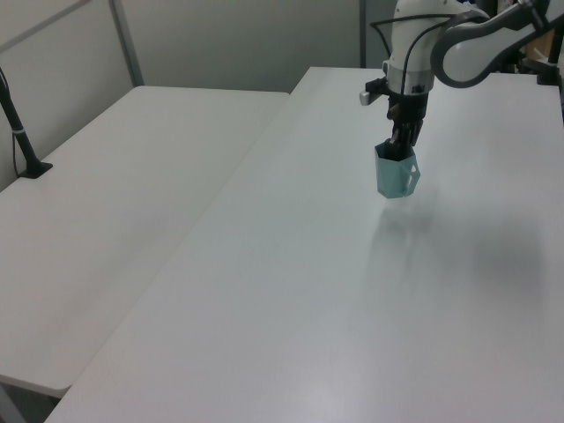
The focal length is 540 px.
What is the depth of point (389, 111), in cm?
107.2
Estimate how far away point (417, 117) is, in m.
1.052
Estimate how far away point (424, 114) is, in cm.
106.0
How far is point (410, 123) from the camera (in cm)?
108.9
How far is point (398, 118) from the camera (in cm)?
105.8
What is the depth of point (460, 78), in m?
0.884
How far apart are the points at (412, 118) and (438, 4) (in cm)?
21.5
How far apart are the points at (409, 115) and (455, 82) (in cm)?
16.1
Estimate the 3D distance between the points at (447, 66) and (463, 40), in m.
0.046
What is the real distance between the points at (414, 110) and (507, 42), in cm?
22.9
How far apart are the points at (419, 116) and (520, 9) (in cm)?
28.0
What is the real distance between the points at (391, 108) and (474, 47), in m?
0.234
